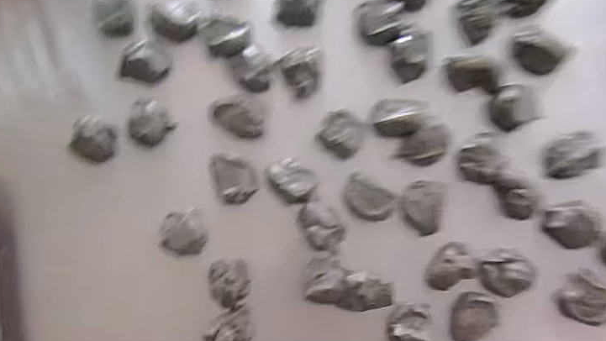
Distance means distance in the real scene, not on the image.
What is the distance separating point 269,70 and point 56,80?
25.1cm

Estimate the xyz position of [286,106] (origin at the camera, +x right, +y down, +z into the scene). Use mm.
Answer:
(-22, -73, 632)

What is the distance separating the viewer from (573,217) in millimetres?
583

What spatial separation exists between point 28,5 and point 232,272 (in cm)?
38.6

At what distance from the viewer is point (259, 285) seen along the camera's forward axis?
0.604m

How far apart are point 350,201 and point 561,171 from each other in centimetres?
22.5

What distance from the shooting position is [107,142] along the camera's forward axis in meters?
0.597

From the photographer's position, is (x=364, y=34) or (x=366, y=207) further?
(x=364, y=34)

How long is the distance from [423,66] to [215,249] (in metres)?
0.308

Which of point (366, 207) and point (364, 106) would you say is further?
point (364, 106)

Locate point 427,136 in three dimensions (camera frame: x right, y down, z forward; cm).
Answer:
(13.3, -3.5, 60.4)

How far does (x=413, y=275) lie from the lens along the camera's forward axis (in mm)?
608

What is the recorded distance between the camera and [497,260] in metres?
0.574

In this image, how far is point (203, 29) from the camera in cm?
62.7

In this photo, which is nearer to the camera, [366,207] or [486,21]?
[366,207]

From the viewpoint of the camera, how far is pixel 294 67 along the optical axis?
61.2 cm

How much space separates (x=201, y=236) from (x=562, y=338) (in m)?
0.412

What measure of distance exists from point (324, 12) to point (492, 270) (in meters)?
0.344

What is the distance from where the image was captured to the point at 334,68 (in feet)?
2.117

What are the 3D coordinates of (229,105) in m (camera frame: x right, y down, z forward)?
(-0.084, -0.071, 0.598)

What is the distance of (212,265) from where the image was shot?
1.875 ft
